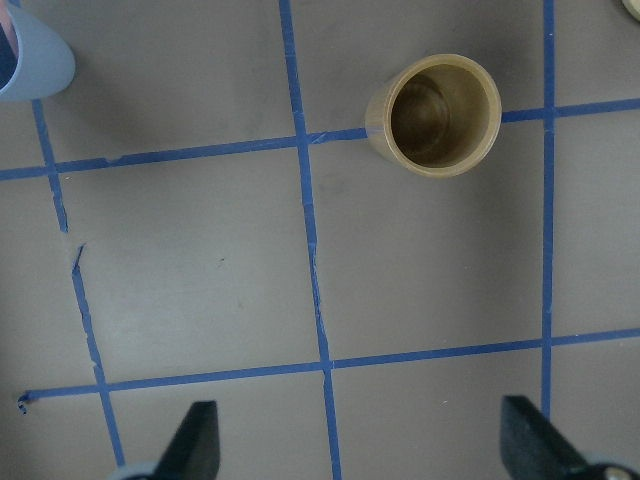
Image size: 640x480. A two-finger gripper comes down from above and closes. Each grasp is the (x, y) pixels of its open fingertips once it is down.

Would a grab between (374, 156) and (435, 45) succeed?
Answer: Yes

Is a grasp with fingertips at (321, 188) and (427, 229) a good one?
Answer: No

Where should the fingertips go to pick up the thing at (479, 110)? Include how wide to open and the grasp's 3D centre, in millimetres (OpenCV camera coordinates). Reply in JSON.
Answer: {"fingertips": [[403, 175], [422, 53]], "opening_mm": 90, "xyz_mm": [68, -93, 351]}

